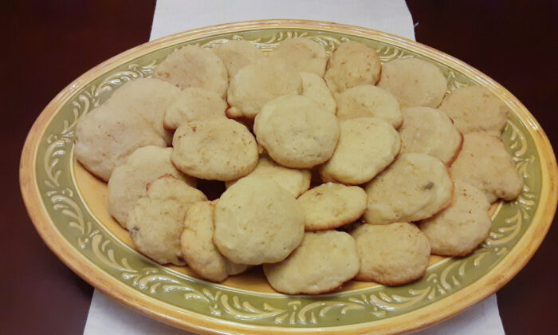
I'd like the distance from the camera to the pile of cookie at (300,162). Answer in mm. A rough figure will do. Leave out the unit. 514
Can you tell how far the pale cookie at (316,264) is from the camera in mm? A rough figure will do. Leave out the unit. 480
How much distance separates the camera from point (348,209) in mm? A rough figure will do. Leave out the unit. 495
